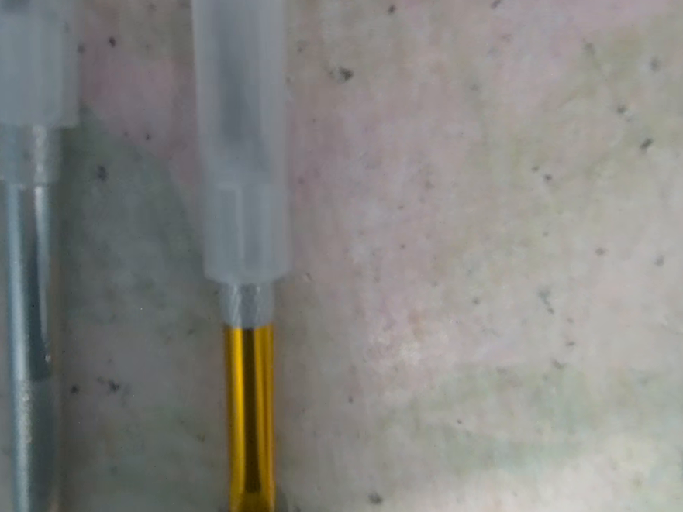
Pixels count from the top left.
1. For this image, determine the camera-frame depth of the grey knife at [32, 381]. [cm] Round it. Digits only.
7
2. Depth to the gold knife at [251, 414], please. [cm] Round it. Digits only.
8
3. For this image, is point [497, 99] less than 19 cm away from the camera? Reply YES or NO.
YES
